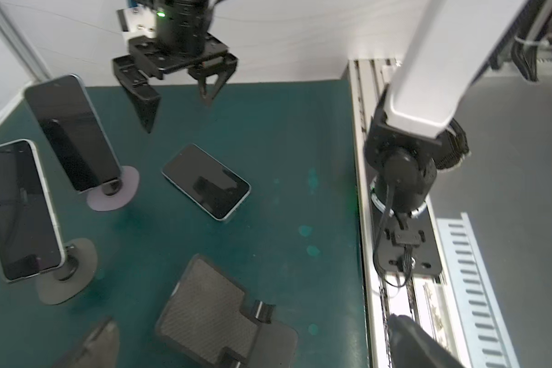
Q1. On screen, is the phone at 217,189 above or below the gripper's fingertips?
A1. above

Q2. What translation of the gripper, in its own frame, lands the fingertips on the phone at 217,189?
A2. left: 2.2 in, then down: 6.1 in, then forward: 13.2 in

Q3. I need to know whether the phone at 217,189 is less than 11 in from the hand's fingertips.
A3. no

